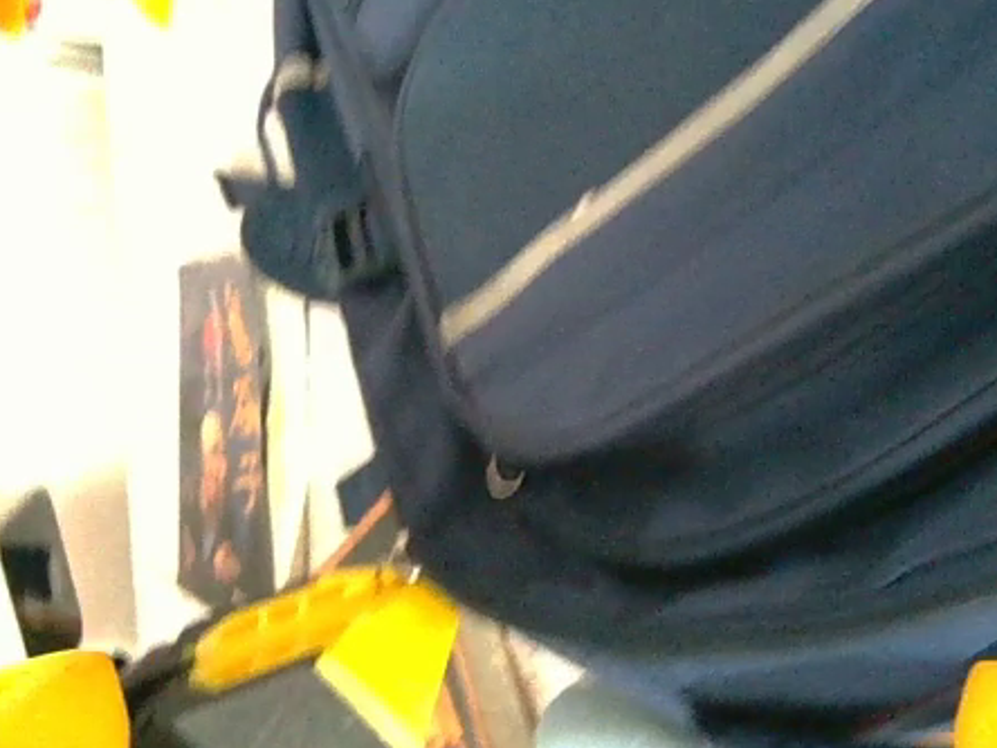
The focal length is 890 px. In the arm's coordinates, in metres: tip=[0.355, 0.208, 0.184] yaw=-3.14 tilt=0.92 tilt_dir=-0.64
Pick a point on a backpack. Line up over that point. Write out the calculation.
Backpack: at (769, 203)
Going straight down, the gripper lands at: (907, 592)
Offset right in the picture ≈ -0.034 m
Offset up in the picture ≈ 0.076 m
Picture right, in the arm's axes = (cos(yaw), sin(yaw)) = (cos(-3.14), sin(-3.14)) = (-1.000, -0.002)
Picture up, in the arm's axes = (-sin(yaw), cos(yaw)) = (0.002, -1.000)
Move = offset right * picture right + offset up * picture up = -0.034 * (-1.000, -0.002) + 0.076 * (0.002, -1.000) = (0.034, -0.076) m
Target = tip + move = (0.355, 0.208) + (0.034, -0.076) = (0.389, 0.132) m
Distance to move = sqrt(0.034^2 + (-0.076)^2) = 0.083 m
Already lined up (within 0.02 m)? 0.083 >= 0.02, so no
